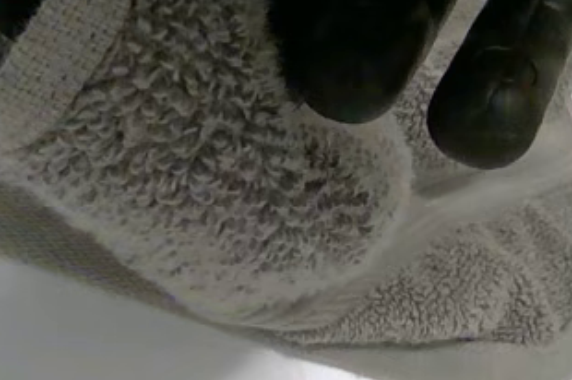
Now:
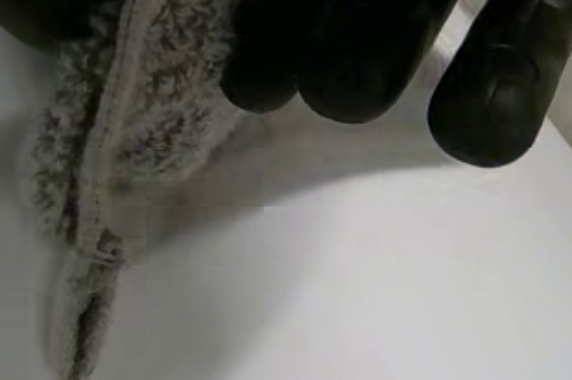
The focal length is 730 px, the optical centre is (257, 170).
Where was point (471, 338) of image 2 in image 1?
out of view
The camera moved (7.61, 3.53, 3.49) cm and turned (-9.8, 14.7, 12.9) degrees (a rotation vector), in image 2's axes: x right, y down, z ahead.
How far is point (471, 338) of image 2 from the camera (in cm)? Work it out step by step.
In image 1: out of view, so can't triangulate
Depth by eye ≈ 31.3 cm
